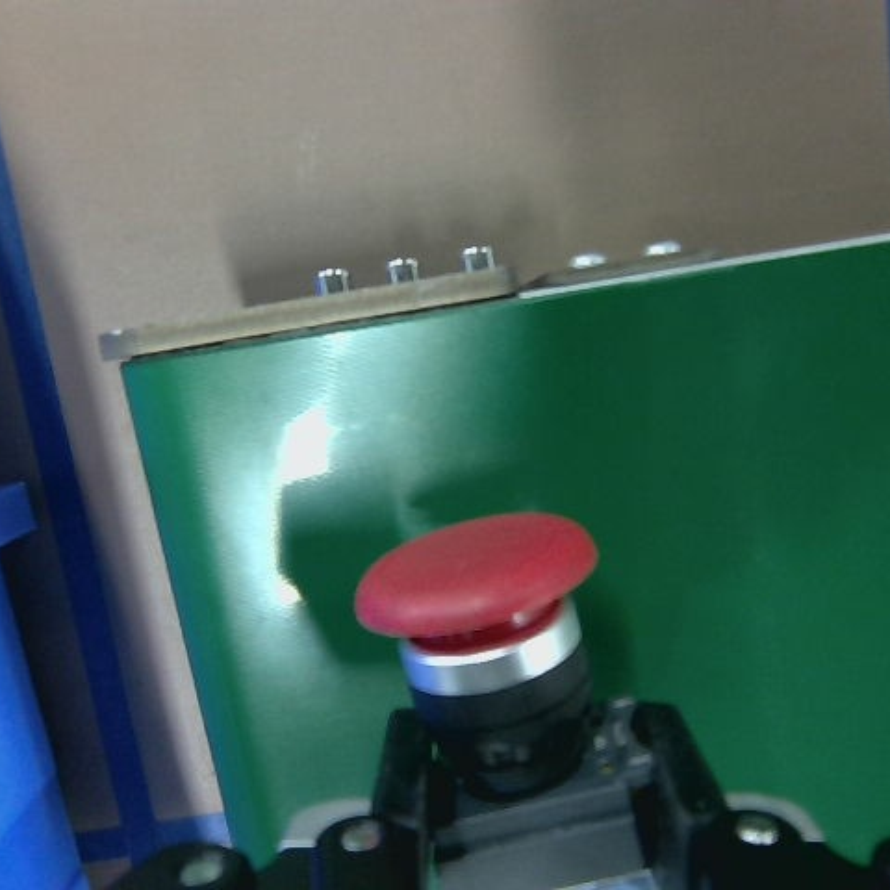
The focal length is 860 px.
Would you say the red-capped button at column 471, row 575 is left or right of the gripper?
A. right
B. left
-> B. left
